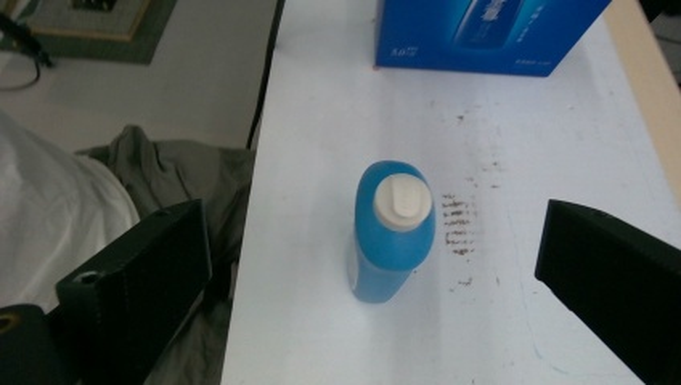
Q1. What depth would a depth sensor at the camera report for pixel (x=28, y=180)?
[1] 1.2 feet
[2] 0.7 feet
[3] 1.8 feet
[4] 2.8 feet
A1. [1] 1.2 feet

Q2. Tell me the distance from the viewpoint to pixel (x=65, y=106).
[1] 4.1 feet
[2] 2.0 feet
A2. [1] 4.1 feet

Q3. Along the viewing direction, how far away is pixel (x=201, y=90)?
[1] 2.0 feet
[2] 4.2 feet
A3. [2] 4.2 feet

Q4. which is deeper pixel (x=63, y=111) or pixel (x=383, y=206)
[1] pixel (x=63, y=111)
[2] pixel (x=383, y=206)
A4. [1] pixel (x=63, y=111)

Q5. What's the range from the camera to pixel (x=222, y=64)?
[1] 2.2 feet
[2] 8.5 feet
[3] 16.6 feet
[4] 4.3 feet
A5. [4] 4.3 feet

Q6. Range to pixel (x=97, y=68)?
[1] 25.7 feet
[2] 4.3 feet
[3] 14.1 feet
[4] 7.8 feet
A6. [2] 4.3 feet

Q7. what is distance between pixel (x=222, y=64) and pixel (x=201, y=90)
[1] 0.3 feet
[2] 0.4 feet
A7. [2] 0.4 feet

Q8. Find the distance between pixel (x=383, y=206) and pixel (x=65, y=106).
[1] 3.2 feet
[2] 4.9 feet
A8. [2] 4.9 feet

